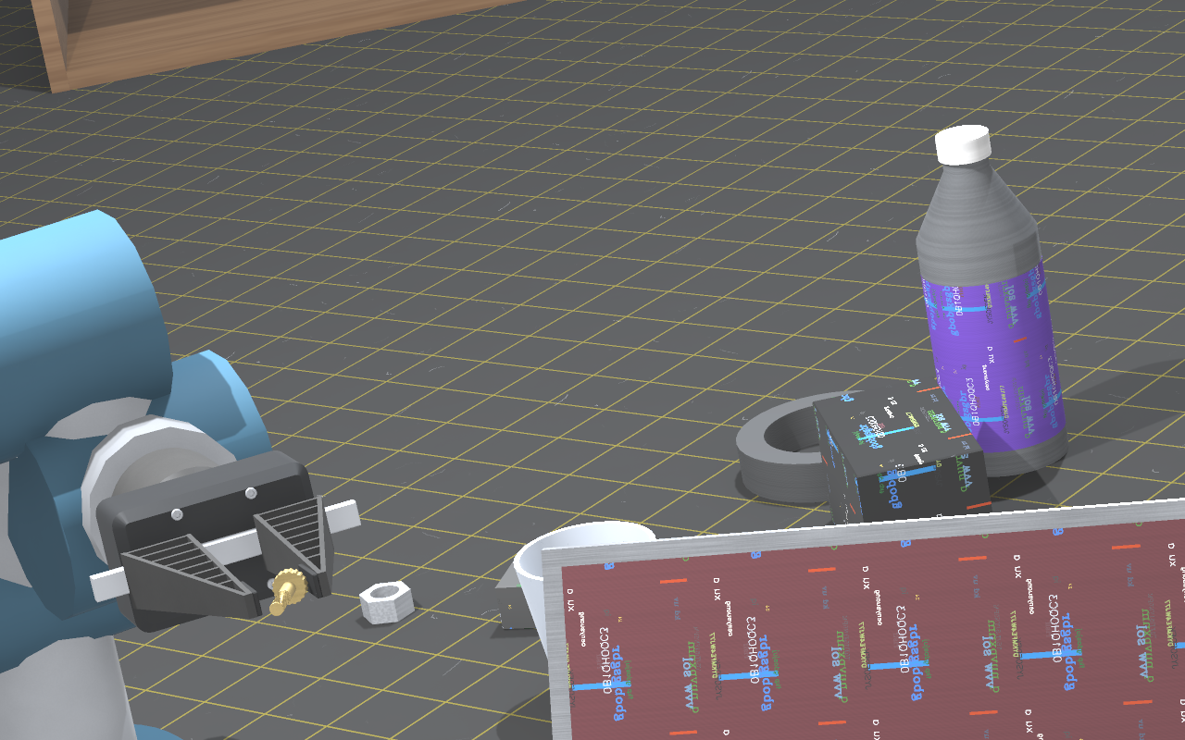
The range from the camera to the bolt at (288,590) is 6 ft.
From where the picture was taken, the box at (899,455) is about 8 ft away.
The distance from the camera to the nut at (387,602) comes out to 8 ft.
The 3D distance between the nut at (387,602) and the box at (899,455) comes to 1 ft.
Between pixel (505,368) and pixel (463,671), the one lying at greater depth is pixel (505,368).
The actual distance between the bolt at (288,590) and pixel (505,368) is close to 3 ft.
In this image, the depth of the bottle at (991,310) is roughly 8 ft.
